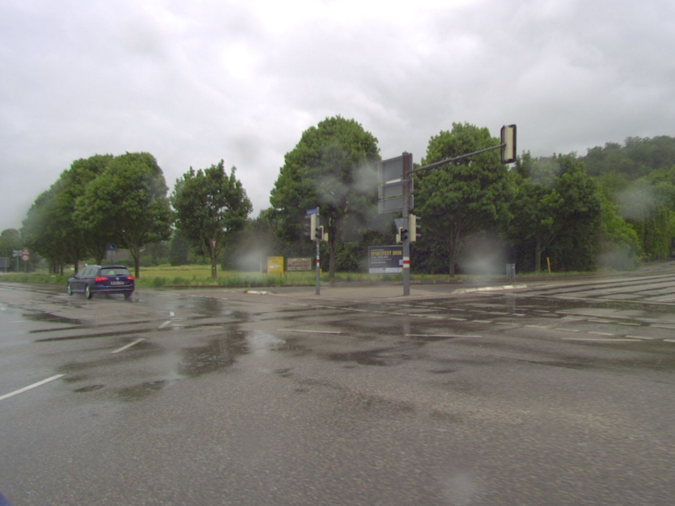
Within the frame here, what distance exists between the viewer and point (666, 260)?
206 feet

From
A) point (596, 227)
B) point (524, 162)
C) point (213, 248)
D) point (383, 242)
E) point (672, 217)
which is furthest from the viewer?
point (672, 217)

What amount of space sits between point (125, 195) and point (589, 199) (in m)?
38.4

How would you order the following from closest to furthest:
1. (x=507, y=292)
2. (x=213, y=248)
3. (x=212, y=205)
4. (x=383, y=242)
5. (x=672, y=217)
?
(x=507, y=292) → (x=213, y=248) → (x=212, y=205) → (x=383, y=242) → (x=672, y=217)

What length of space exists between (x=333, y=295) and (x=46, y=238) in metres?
50.8

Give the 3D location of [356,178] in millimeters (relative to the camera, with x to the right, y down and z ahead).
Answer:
(1371, -4991, 33626)

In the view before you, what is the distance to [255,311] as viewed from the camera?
15582 mm

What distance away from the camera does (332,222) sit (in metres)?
37.6

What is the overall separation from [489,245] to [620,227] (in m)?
15.0

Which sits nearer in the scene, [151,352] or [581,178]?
[581,178]

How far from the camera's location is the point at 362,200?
108ft

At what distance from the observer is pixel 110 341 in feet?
32.1

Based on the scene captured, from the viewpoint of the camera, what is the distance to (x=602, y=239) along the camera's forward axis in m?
42.9

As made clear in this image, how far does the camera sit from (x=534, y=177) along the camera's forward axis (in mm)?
40282

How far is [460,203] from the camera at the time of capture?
3370 cm

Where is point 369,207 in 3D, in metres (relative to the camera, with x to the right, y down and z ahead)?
(2.34, -3.20, 34.59)

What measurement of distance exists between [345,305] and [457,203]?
18.8 m

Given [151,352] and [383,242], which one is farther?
[383,242]

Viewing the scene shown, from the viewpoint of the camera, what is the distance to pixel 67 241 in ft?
194

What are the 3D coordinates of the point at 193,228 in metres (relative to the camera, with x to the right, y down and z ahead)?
(-11.17, -1.81, 38.76)

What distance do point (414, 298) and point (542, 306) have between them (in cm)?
2598

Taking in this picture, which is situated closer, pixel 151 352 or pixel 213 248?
pixel 213 248

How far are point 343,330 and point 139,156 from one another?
130 ft
